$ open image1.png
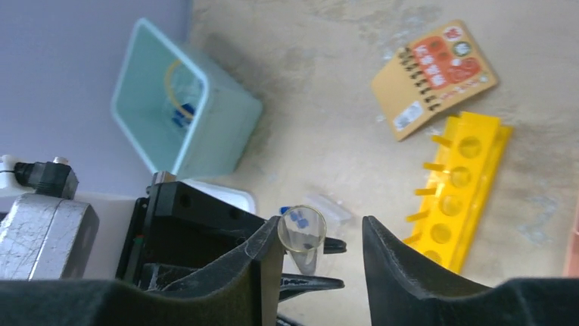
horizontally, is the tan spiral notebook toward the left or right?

right

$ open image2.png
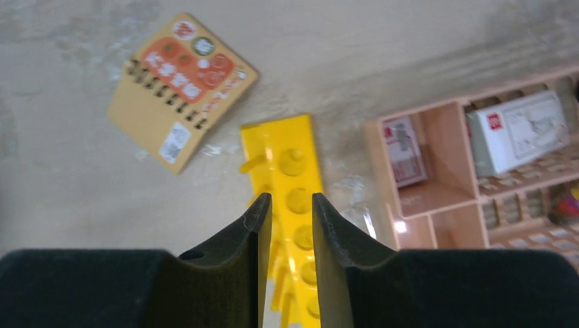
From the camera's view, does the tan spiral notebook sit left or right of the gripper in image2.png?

left

